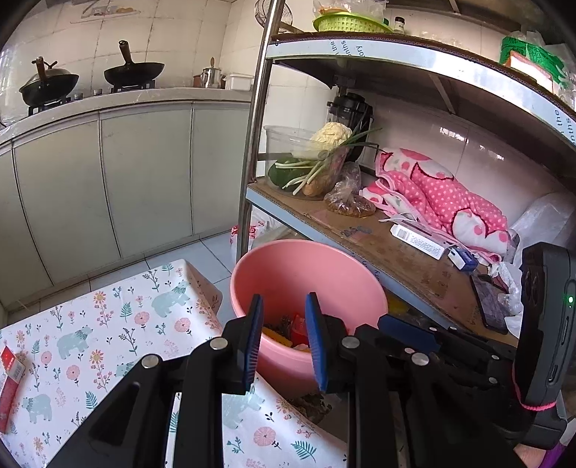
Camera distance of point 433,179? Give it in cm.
Roughly 51.4 cm.
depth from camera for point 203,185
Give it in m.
Roughly 1.019 m.
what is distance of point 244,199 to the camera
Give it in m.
Roughly 0.636 m.
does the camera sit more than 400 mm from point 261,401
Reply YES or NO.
NO.
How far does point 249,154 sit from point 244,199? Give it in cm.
Roughly 13.1 cm.
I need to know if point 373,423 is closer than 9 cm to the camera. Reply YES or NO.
YES.
